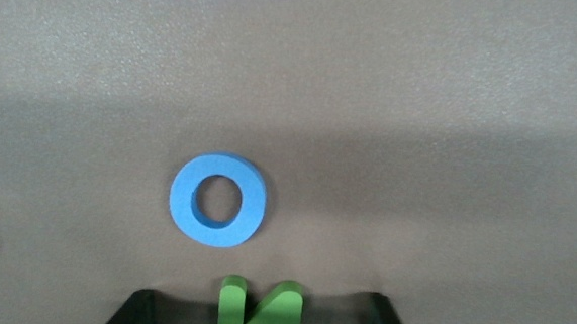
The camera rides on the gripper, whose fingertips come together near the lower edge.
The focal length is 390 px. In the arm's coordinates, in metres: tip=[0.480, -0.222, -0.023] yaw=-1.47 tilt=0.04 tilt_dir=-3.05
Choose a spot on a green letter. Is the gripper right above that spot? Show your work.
Green letter: at (277, 314)
Going straight down, the gripper lands at: (261, 315)
Offset right in the picture ≈ 0.008 m
Offset up in the picture ≈ 0.013 m
Picture right, in the arm's axes = (cos(yaw), sin(yaw)) = (cos(-1.47), sin(-1.47)) = (0.101, -0.995)
Picture up, in the arm's axes = (-sin(yaw), cos(yaw)) = (0.995, 0.101)
Move = offset right * picture right + offset up * picture up = 0.008 * (0.101, -0.995) + 0.013 * (0.995, 0.101) = (0.014, -0.007) m
New position = tip + move = (0.480, -0.222) + (0.014, -0.007) = (0.494, -0.229) m
Length of the move = sqrt(0.014^2 + (-0.007)^2) = 0.016 m
Lined up (within 0.02 m)? 0.016 < 0.02, so yes
